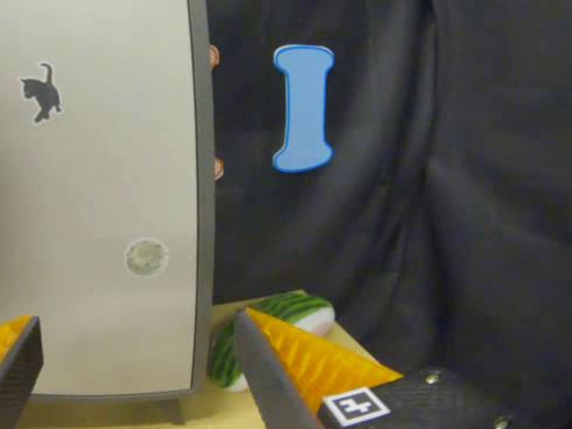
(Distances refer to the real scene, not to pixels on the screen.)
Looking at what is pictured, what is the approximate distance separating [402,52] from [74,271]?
0.884 m

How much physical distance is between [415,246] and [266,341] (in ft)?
3.440

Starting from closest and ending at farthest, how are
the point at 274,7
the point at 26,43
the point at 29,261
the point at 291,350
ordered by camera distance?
the point at 291,350
the point at 26,43
the point at 29,261
the point at 274,7

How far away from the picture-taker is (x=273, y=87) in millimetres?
735

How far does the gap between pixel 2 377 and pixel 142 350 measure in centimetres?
32.8

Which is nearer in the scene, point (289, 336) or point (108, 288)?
point (289, 336)

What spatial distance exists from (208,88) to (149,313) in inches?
10.34

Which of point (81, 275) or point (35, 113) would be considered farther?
point (81, 275)

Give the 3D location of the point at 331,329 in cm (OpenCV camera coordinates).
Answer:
(12.6, 29.9, 83.4)

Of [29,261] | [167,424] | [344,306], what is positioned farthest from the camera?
[344,306]

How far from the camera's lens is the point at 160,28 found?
0.879 ft

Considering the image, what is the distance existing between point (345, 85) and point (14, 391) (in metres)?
0.852

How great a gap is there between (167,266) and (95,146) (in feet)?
0.489

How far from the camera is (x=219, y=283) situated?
34.42 inches

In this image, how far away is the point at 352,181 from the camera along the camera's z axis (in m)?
0.902

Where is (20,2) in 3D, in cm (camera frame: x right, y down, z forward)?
(-20.6, -20.5, 20.2)

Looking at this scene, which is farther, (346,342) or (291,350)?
(346,342)

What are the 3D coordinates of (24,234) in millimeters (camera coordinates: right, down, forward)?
(-231, 28, 274)

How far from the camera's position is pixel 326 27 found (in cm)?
73.6

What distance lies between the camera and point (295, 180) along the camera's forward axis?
840 millimetres

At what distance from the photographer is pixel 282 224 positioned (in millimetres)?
873

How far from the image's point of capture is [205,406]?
562 millimetres

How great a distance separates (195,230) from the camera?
34.5 cm
